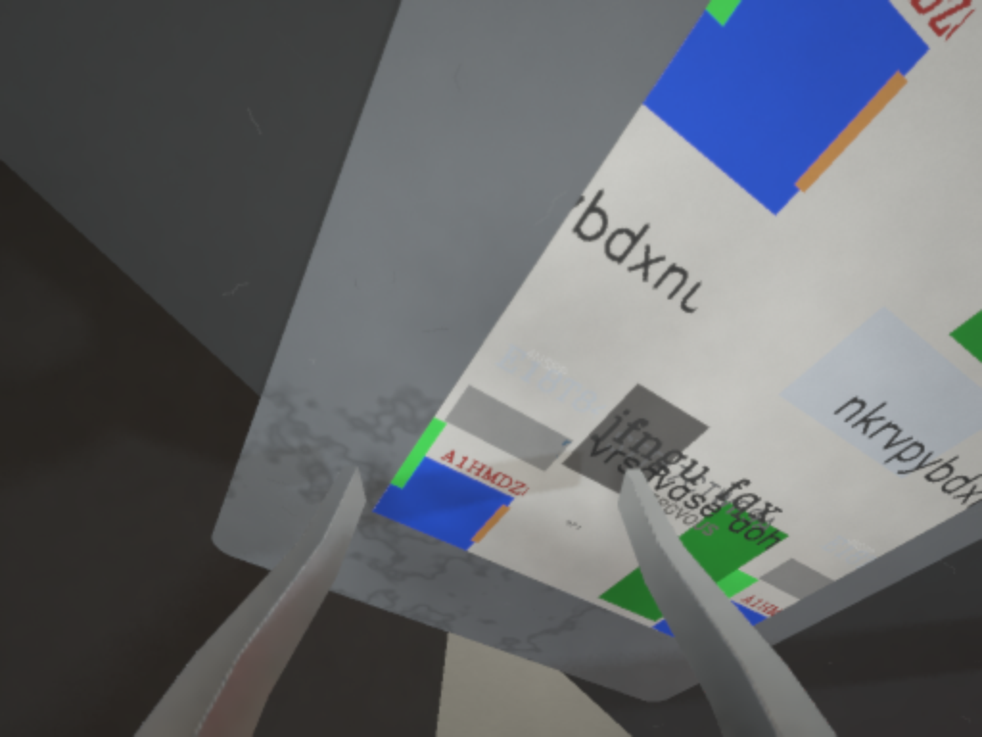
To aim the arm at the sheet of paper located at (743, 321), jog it 0.080 m to the right and 0.060 m up.
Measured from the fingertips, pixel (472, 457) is 0.016 m away.
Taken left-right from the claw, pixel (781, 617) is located 0.154 m to the right.
